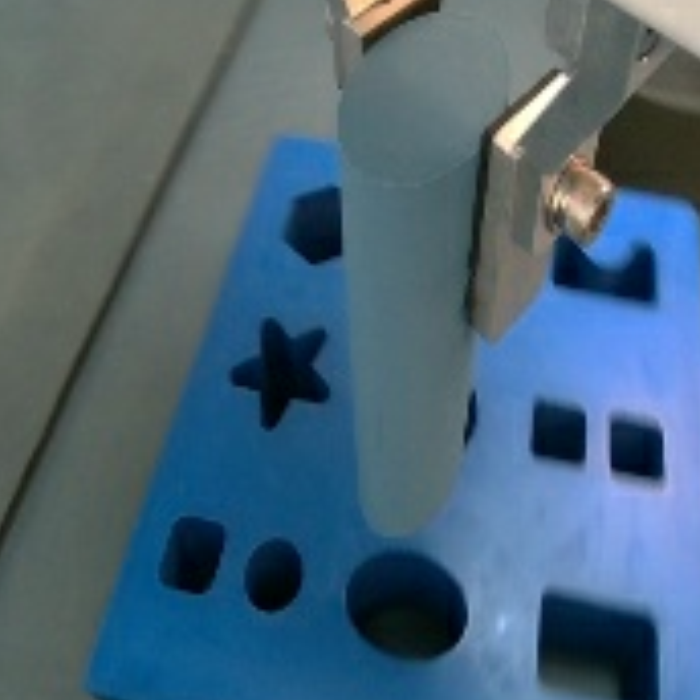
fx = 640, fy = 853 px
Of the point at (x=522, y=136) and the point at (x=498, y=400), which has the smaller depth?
The point at (x=522, y=136)
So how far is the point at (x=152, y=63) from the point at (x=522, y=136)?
About 36.7cm
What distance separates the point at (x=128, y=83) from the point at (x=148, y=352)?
About 13.4cm
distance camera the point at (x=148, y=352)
About 35.8cm
